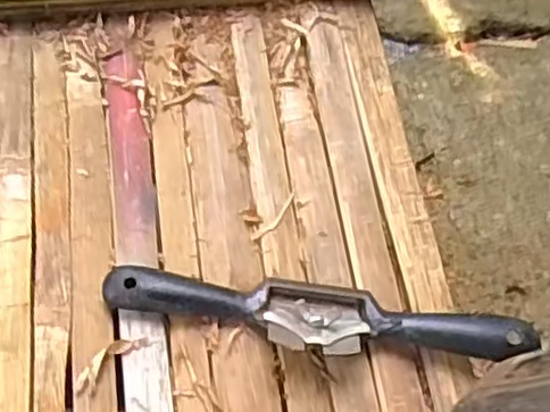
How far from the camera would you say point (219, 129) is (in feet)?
1.41

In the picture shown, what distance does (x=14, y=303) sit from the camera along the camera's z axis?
366 millimetres

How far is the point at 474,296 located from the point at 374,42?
17.67 inches

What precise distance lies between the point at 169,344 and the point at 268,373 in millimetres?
49

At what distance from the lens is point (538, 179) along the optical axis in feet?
3.04

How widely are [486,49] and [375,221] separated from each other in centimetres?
69.8

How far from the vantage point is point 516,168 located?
93.1 centimetres

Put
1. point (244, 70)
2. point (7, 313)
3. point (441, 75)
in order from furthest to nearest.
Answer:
point (441, 75), point (244, 70), point (7, 313)

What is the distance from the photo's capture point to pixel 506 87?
0.99 metres

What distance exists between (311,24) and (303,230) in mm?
135

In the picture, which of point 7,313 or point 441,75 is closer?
point 7,313

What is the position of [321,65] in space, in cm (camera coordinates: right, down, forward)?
(2.6, -8.1, 45.9)

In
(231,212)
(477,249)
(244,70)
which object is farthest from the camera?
(477,249)

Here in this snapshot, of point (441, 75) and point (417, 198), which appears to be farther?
point (441, 75)

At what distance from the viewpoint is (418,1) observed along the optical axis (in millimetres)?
1047

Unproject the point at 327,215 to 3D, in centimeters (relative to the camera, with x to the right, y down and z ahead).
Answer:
(2.7, 0.5, 41.4)

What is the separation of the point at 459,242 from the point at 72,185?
559mm

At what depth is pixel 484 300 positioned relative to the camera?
0.85 m

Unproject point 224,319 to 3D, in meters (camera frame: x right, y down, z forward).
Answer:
(-0.025, 0.055, 0.376)

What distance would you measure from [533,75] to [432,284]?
2.236 ft

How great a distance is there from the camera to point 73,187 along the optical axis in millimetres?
402

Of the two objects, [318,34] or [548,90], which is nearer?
[318,34]

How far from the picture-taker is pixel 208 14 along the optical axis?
465 mm
